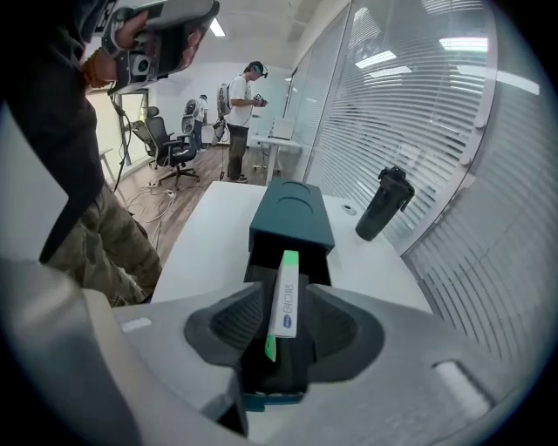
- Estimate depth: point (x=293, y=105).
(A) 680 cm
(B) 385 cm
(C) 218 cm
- C
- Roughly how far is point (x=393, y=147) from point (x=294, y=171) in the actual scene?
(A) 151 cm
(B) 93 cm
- A
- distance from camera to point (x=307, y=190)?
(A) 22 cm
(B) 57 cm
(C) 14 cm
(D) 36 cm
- D
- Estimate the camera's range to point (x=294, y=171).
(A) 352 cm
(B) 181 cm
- B
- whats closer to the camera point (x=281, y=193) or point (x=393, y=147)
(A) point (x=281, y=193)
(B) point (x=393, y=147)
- A
